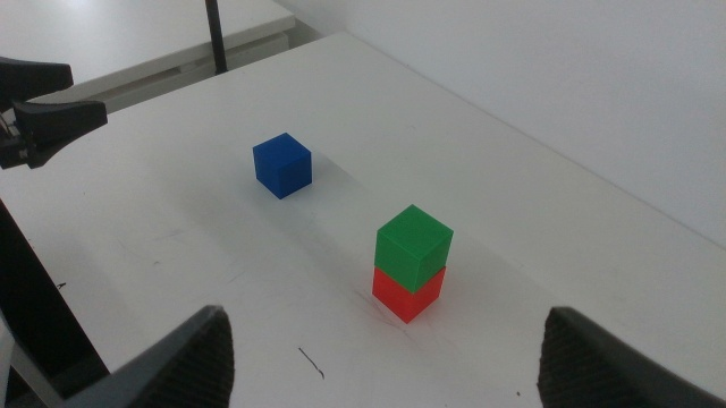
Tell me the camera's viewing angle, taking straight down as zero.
44°
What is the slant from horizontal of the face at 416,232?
1°
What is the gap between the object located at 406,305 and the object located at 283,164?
6.5 inches
